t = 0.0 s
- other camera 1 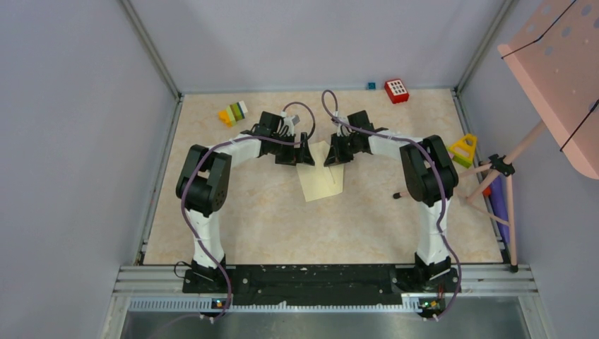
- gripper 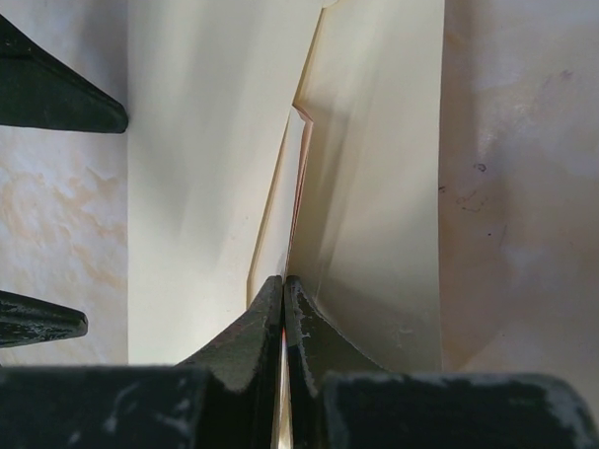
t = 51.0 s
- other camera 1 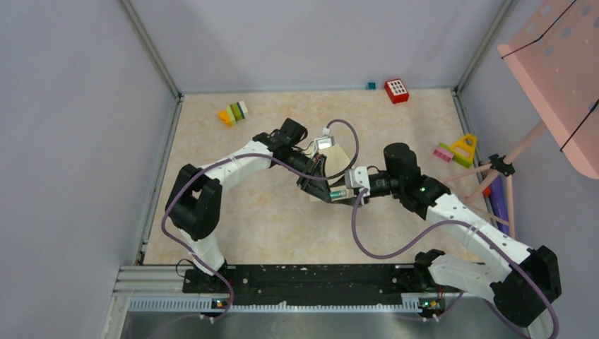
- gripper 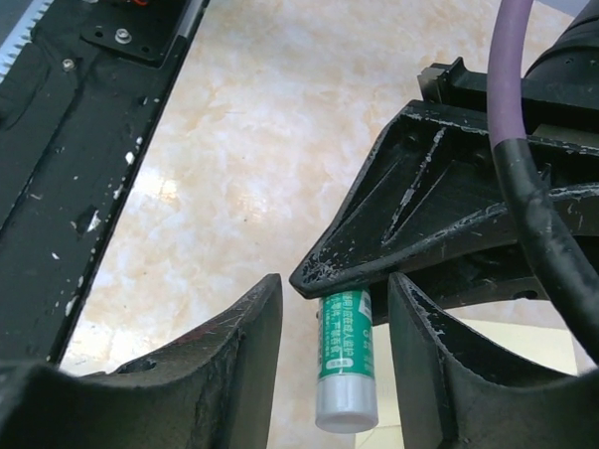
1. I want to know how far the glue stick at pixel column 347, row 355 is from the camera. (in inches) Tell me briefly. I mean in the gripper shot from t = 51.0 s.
Approximately 5.3 inches.
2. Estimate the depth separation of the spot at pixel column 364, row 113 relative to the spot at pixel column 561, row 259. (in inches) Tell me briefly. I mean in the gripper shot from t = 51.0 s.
My estimate is 14.8 inches.
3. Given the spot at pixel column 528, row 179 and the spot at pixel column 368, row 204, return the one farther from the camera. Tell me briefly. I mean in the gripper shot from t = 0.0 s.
I think the spot at pixel column 368, row 204.
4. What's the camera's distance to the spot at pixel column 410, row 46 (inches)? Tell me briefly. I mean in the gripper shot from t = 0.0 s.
Its depth is about 4.3 inches.
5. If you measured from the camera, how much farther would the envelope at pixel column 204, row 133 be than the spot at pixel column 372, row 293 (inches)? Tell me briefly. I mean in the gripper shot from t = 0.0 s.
About 1.1 inches further away.
